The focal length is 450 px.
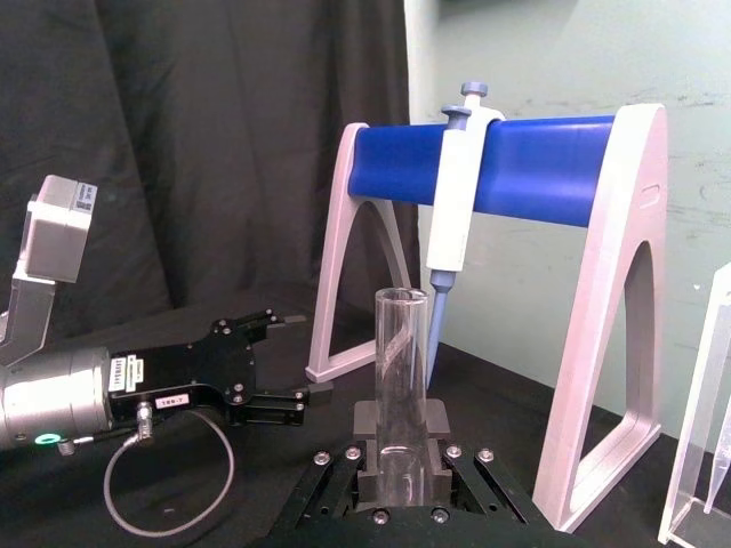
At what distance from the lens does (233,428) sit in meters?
0.436

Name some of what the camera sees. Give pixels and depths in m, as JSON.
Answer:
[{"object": "tube", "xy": [402, 365], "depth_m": 0.140}]

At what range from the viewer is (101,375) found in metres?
0.295

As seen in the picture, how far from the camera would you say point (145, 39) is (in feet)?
2.073

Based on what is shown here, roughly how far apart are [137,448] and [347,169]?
335mm

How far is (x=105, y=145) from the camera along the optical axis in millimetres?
624

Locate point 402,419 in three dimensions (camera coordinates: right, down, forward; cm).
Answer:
(1.2, 4.6, 14.2)

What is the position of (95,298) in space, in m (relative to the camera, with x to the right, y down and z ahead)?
(-0.408, 0.036, 0.676)

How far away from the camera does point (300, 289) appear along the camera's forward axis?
0.807 m

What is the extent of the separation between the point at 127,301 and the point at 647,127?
0.709m

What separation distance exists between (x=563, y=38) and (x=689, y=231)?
324mm

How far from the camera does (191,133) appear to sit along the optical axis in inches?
27.52

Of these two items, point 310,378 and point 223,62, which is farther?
point 223,62

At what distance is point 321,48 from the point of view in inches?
30.04

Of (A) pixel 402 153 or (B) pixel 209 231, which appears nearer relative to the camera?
(A) pixel 402 153

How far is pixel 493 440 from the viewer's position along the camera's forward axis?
40.8 cm

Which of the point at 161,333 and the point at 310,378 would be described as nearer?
the point at 310,378

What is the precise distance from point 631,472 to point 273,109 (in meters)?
0.695
